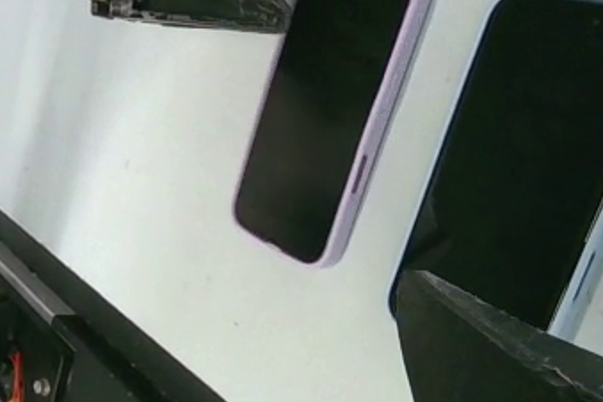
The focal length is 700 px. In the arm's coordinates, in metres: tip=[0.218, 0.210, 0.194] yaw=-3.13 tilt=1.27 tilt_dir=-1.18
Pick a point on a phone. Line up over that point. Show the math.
Phone: at (353, 34)
Going straight down, the gripper lands at: (546, 306)
Offset right in the picture ≈ -0.074 m
Offset up in the picture ≈ 0.132 m
Picture right, in the arm's axes = (cos(yaw), sin(yaw)) = (cos(-3.13), sin(-3.13)) = (-1.000, -0.012)
Picture up, in the arm's axes = (-sin(yaw), cos(yaw)) = (0.012, -1.000)
Move = offset right × picture right + offset up × picture up = -0.074 × (-1.000, -0.012) + 0.132 × (0.012, -1.000) = (0.076, -0.131) m
Goal = tip + move = (0.218, 0.210) + (0.076, -0.131) = (0.294, 0.079) m
Length of the move = √(0.076² + (-0.131)²) = 0.151 m
Lined up before the move (within 0.02 m)? 0.151 ≥ 0.02, so no
